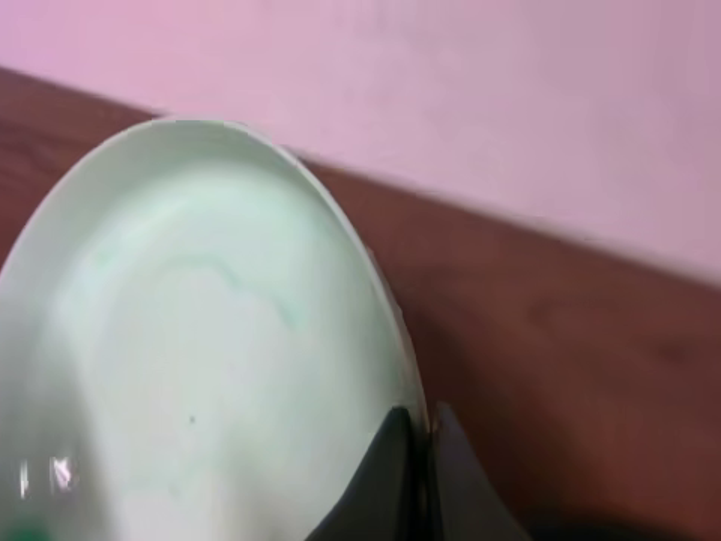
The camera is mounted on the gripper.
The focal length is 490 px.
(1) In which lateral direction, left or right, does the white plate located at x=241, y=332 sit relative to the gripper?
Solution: Left.
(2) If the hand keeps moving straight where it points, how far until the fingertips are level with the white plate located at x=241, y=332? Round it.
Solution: 2 in.
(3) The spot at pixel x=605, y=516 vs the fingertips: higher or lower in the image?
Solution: Lower.
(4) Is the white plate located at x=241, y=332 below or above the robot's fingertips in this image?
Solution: Above.
